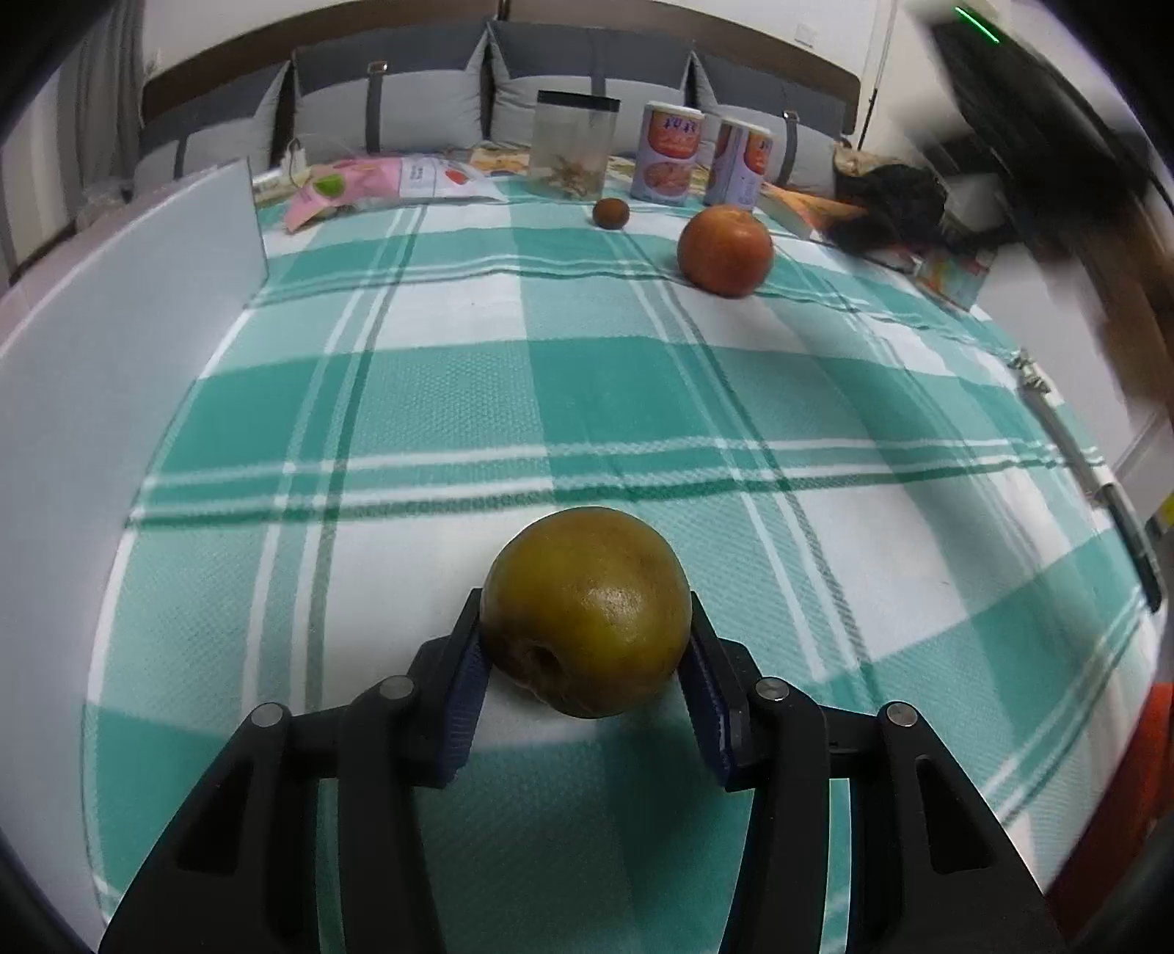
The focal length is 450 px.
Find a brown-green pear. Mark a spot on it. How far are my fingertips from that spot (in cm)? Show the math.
Where the fingertips would meet: at (580, 604), depth ≈ 13.1 cm
Brown-green pear: at (588, 609), depth ≈ 8.7 cm
Forward = object depth - fingertip depth = 8.7 - 13.1 = -4.4 cm
Right of the fingertips ≈ 0.2 cm
Down from the fingertips ≈ -1.0 cm
Straight-line distance = √(forward² + right² + down²) = √((-4.4)² + 0.2² + (-1.0)²) = 4.5 cm
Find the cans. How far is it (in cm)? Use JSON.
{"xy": [666, 163], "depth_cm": 38.0}
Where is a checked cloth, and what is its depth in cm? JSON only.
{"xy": [588, 396], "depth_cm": 19.1}
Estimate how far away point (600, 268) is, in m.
0.28
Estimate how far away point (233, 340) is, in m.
0.20
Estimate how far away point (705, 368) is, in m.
0.22
